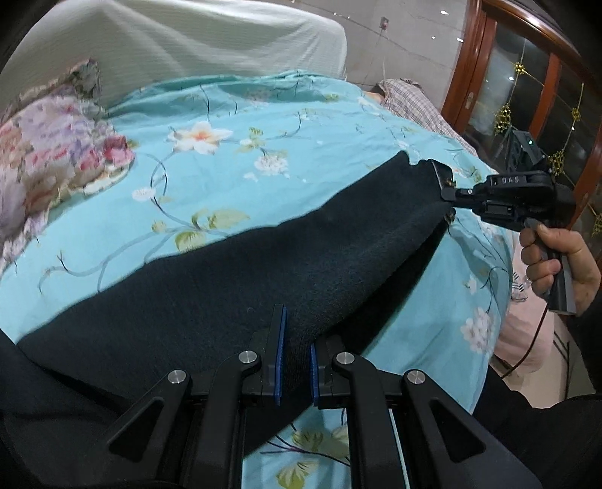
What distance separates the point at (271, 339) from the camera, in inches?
3.4 in
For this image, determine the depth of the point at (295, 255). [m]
0.187 m
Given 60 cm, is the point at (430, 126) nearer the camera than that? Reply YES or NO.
NO
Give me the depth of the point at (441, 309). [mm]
194 mm
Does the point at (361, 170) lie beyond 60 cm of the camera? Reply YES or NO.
NO
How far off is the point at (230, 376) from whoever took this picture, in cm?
6.6 cm
